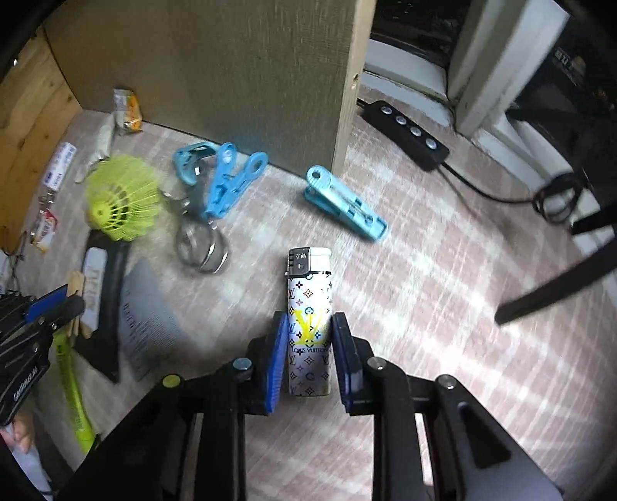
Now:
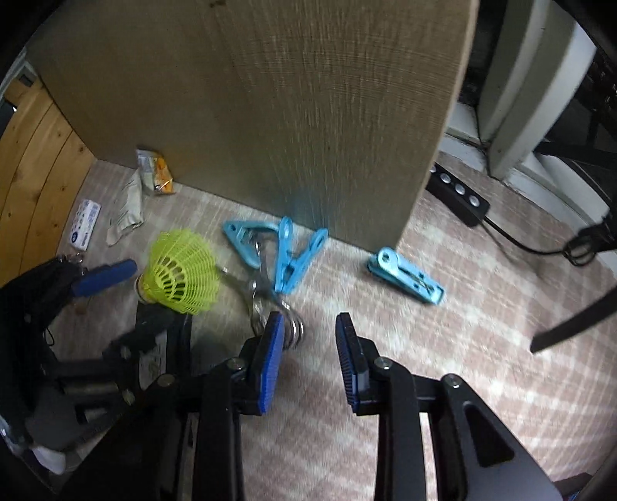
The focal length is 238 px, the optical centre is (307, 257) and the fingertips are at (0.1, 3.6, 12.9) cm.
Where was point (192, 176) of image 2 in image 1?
[158, 113]
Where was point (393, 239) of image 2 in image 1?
[326, 158]
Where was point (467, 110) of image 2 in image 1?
[437, 70]
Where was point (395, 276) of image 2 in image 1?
[328, 199]
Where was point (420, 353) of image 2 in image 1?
[356, 297]
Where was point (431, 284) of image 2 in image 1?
[371, 214]
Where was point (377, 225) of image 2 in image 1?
[309, 143]
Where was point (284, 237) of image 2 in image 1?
[223, 161]
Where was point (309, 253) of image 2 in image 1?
[243, 175]
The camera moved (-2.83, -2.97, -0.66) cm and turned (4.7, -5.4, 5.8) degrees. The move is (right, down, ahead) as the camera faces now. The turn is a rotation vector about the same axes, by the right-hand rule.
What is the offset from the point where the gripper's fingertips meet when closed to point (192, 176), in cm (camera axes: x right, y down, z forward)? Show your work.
Match in image 1: (158, 113)
Lens distortion: too large to triangulate
Estimated depth ~ 16.4 cm
Right of the camera ~ -9.1 cm
Down from the camera ~ -6.4 cm
Offset = (right, down, depth) - fingertips = (-9.1, -6.4, 16.4) - (0.1, 3.6, 12.9) = (-9.2, -10.0, 3.5) cm
Is that point where the fingertips would close? no
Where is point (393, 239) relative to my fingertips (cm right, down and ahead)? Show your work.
Match in image 1: (326, 158)
Lens distortion: small
With the camera's turn undone = (326, 158) rotated by (-4.7, 5.4, -5.8) degrees = (339, 177)
Disparity in y = 177 - 239 = -62 px
Pixels from centre = 177 - 257 = -80 px
Depth = (focal length * move down - pixels from centre * move ahead) / disparity = (238 * (-2.97) - (-80) * (-0.66)) / (-62) = (-706.86 - 52.8) / (-62) = -759.66 / (-62) = 12.3 cm
Right of the camera ~ 4.7 cm
Down from the camera ~ -1.0 cm
Offset = (right, down, depth) - fingertips = (4.7, -1.0, 12.3) - (0.1, 3.6, 12.9) = (4.6, -4.6, -0.6) cm
Is that point where the fingertips would close? no
